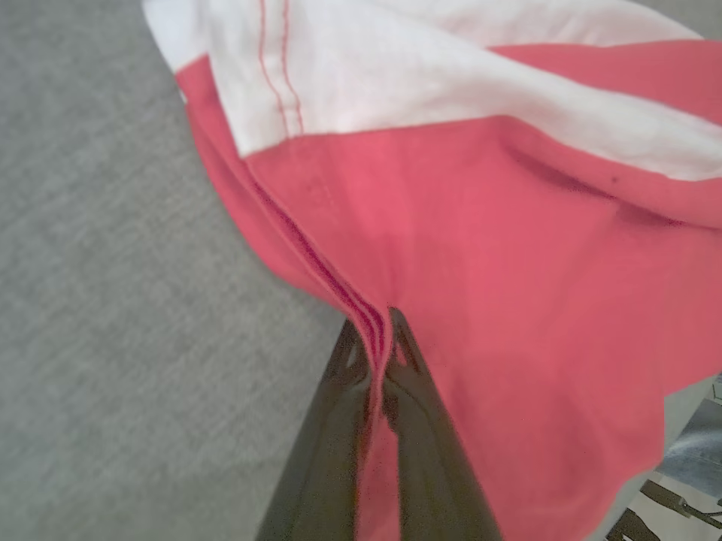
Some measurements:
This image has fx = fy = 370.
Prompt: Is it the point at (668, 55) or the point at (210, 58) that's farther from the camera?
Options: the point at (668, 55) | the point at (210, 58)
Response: the point at (668, 55)

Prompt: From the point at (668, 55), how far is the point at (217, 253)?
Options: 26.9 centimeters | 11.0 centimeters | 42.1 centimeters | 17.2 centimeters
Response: 17.2 centimeters

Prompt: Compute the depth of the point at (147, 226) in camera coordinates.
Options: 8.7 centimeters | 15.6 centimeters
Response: 8.7 centimeters

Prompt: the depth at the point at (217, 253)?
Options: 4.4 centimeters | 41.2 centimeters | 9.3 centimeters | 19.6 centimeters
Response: 9.3 centimeters

